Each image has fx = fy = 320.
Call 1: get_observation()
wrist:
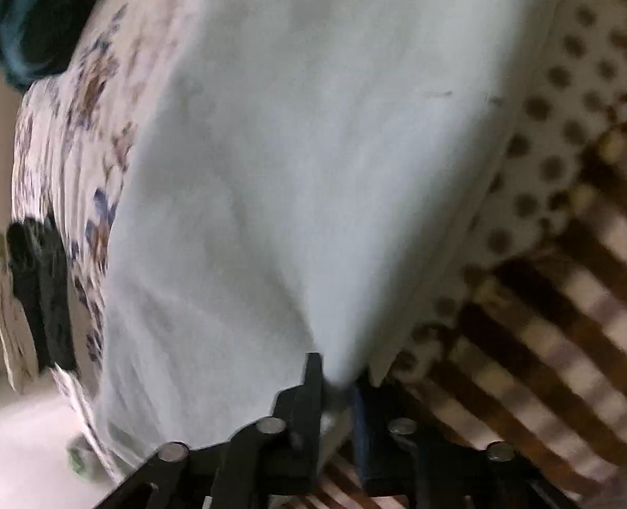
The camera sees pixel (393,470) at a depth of six centimetres.
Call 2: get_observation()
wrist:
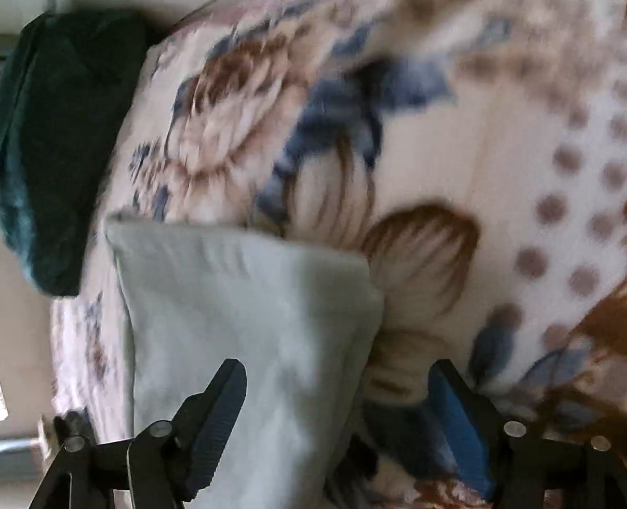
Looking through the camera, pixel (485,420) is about seven centimetres away.
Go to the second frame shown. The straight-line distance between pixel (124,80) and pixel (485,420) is sixty-five centimetres.
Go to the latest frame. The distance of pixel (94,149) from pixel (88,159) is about two centimetres.
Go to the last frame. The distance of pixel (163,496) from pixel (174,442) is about two centimetres.
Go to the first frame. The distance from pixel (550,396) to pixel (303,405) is nine centimetres.
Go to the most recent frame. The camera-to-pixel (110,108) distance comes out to forty-four centimetres.
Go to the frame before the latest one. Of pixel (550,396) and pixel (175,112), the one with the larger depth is pixel (175,112).
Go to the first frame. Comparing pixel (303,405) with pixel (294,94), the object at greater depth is pixel (294,94).
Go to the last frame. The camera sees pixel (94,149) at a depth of forty-five centimetres.
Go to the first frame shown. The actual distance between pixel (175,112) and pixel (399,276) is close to seventeen centimetres.
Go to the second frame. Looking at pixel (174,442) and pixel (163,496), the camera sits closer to pixel (163,496).
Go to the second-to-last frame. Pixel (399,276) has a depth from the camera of ten centimetres.
